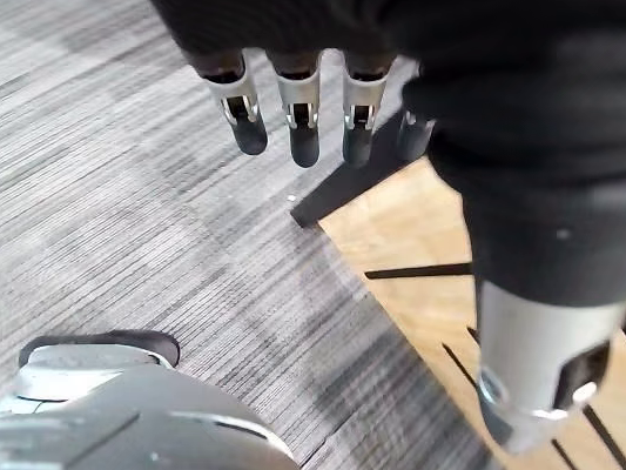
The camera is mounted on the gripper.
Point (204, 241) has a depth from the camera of 61.6 cm.
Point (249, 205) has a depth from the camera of 64.7 cm.
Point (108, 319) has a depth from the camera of 55.9 cm.
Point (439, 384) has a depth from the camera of 64.1 cm.
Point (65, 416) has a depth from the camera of 16.5 cm.
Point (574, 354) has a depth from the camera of 7.7 cm.
